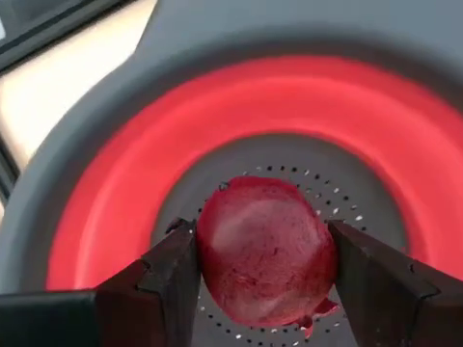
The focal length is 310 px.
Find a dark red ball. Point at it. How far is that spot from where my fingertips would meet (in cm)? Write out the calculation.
Where the fingertips would meet: at (266, 231), depth ≈ 11.0 cm
Dark red ball: at (263, 253), depth ≈ 8.2 cm
Ahead = object depth - fingertip depth = 8.2 - 11.0 = -2.8 cm
Right of the fingertips ≈ -0.3 cm
Down from the fingertips ≈ 0.1 cm
Total distance = √(ahead² + right² + down²) = √((-2.8)² + (-0.3)² + 0.1²) = 2.8 cm
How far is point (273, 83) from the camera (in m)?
0.11
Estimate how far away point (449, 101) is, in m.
0.10
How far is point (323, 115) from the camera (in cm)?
12.9
